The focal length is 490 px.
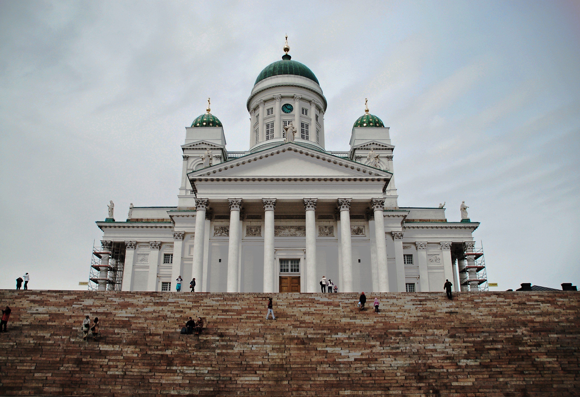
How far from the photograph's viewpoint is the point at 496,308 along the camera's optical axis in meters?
21.8

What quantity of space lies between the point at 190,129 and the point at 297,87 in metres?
11.2

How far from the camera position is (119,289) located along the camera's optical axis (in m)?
45.2

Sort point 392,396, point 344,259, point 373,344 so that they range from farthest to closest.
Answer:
point 344,259
point 373,344
point 392,396

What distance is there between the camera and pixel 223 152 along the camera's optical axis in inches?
1850

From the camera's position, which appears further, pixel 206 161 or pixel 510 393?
pixel 206 161

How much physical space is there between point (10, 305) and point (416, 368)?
1738 centimetres

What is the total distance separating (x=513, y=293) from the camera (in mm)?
23094

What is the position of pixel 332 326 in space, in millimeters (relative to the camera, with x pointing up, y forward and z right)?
(-5200, 20016, 1723)

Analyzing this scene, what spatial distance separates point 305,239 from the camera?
34.1 metres

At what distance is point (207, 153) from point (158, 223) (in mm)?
11340

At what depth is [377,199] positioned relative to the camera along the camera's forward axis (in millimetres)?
32031

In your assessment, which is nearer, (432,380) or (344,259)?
(432,380)

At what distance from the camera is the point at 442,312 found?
2150cm

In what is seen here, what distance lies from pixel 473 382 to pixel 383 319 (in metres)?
5.10

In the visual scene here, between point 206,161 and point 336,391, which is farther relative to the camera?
point 206,161

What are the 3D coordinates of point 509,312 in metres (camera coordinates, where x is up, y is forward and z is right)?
(-4.95, 21.38, 9.56)

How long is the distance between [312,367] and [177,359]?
15.5 ft

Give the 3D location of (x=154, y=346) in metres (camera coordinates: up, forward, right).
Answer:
(-5.41, 17.98, -4.97)

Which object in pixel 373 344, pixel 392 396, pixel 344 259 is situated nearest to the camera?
pixel 392 396

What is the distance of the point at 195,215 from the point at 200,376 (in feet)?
78.0

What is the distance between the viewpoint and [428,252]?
41375 mm

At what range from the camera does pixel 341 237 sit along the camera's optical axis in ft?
103
